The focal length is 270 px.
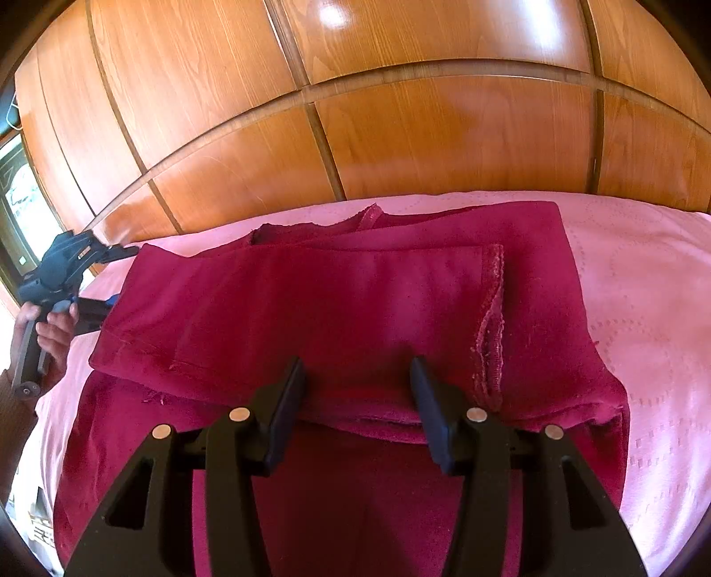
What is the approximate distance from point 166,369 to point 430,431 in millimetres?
168

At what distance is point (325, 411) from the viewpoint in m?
0.11

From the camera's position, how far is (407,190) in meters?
0.34

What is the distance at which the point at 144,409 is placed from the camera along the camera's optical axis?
0.15 metres

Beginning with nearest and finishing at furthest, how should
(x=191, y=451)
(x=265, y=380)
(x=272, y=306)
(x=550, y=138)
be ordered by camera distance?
1. (x=191, y=451)
2. (x=265, y=380)
3. (x=272, y=306)
4. (x=550, y=138)

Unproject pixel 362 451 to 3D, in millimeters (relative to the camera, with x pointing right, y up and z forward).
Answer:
(4, -67, 102)

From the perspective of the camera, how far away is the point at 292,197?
38.6 centimetres

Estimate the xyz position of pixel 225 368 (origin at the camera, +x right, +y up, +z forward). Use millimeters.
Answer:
(-73, -43, 141)

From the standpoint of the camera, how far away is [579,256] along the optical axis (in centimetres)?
15.9

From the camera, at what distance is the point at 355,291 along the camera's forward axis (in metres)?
0.15

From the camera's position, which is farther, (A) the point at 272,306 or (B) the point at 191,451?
(A) the point at 272,306

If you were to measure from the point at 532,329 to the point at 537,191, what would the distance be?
250 millimetres

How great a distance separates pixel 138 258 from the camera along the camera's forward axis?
24.4cm

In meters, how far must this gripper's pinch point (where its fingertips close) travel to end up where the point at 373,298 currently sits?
0.04

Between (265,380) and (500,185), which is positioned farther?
(500,185)

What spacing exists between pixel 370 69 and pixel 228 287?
0.28 meters

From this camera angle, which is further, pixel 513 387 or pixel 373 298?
pixel 373 298

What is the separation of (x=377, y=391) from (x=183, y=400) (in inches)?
5.17

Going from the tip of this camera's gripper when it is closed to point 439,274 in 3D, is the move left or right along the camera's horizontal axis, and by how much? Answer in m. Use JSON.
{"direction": "right", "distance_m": 0.045}

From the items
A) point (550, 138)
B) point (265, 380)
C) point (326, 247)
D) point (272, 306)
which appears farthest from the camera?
point (550, 138)

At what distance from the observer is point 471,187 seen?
31.0cm

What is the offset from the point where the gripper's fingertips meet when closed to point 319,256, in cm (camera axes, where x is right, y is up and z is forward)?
(-2.2, 6.0, 4.0)

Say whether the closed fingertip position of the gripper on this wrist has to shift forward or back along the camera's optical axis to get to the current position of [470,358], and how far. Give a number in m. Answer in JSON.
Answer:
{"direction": "back", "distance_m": 0.023}

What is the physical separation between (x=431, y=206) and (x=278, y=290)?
7.77 inches

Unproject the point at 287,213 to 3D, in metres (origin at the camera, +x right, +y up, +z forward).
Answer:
(-0.090, 0.113, 0.362)

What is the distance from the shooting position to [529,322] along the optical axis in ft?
0.36

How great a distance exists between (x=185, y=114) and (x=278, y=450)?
0.47m
